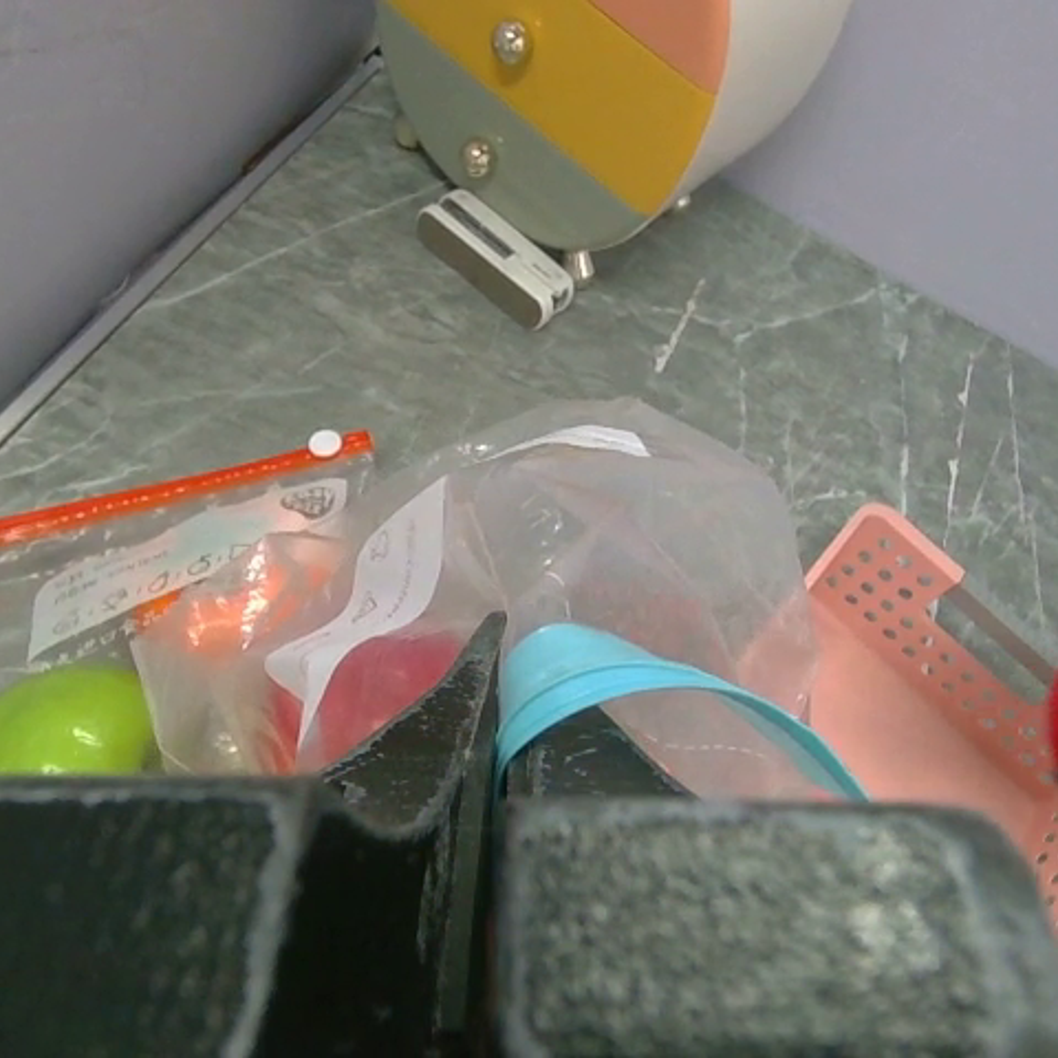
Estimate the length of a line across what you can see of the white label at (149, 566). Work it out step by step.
Physical size ≈ 14.0 cm
Endpoints: (31, 622), (336, 479)
Apparent size = √((336 - 31)² + (622 - 479)²) = 337 px
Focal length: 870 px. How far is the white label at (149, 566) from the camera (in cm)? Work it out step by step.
Distance from the camera = focal length × physical size / apparent size = 870 × 14.0 / 337 = 36.1 cm
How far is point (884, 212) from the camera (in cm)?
66.4
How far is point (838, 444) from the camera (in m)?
0.59
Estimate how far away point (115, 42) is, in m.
0.40
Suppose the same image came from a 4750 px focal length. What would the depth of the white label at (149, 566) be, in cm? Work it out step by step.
Distance from the camera = focal length × physical size / apparent size = 4750 × 14.0 / 337 = 197.3 cm
